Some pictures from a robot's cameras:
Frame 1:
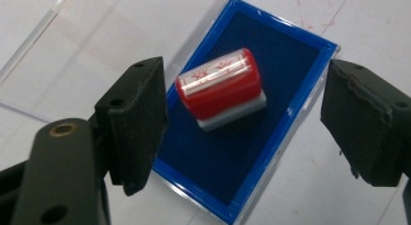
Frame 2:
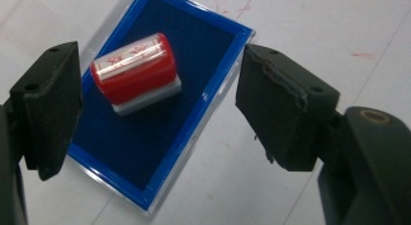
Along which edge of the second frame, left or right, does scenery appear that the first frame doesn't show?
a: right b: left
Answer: a: right
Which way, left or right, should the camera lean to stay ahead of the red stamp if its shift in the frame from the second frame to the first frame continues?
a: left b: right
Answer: b: right
